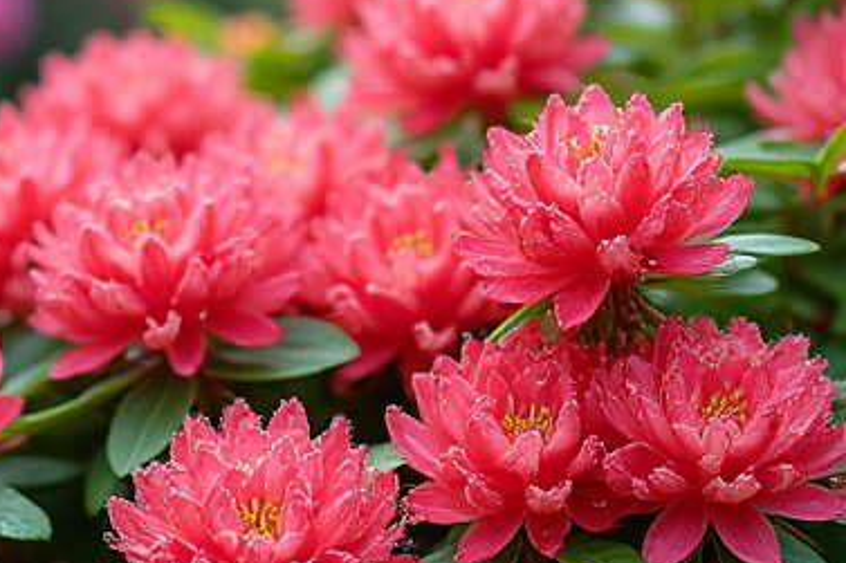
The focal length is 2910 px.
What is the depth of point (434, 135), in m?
0.781
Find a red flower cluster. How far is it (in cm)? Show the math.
Position in the image: (629, 442)
Edges: (398, 442), (844, 438)
Size in the image = sqrt((844 - 398)^2 + (442 - 438)^2) = 446 px
True size ≈ 10.1 cm
Distance from the camera = focal length * true size / size in the image = 2910 * 10.1 / 446 = 65.9 cm
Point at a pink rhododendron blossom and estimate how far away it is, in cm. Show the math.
Position in the image: (261, 543)
Edges: (108, 539), (418, 561)
Size in the image = sqrt((418 - 108)^2 + (561 - 539)^2) = 311 px
True size ≈ 7.0 cm
Distance from the camera = focal length * true size / size in the image = 2910 * 7.0 / 311 = 65.5 cm
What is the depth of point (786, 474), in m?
0.650
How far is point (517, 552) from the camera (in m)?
0.675
